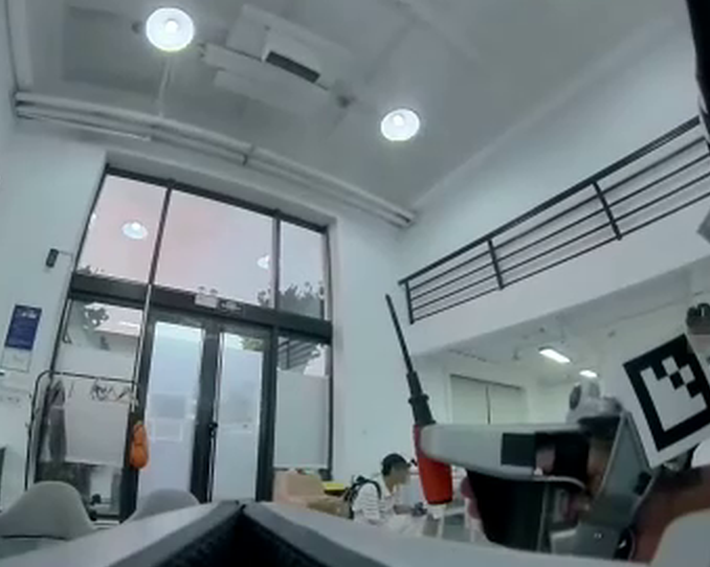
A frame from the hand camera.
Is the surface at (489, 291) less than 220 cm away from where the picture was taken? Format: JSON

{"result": false}

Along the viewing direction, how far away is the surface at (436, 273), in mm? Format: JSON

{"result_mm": 5329}

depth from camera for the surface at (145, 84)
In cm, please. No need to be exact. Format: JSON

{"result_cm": 360}

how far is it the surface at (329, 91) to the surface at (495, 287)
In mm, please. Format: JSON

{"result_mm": 3550}

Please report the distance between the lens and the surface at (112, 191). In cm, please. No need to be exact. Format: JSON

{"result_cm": 339}

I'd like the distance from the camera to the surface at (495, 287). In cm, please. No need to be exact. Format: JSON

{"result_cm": 447}

